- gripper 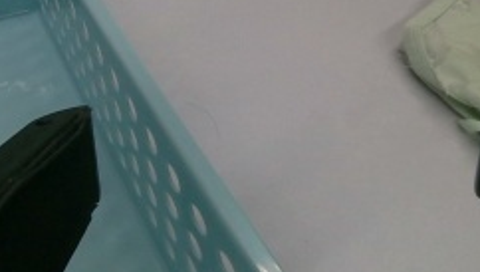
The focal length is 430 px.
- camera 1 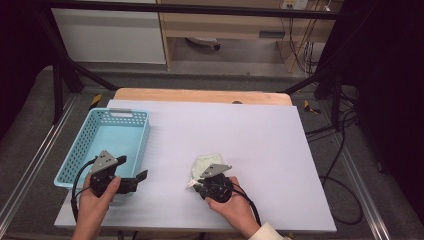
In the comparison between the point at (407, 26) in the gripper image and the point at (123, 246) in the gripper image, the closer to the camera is the point at (123, 246) in the gripper image.
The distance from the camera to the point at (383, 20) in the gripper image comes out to 29.7 cm.
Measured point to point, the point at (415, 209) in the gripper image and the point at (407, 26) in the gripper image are 12.9 cm apart.
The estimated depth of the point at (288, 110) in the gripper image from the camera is 23.9 cm.
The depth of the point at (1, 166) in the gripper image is 7.0 cm.
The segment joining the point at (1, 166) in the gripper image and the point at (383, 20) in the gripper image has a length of 28.1 cm.
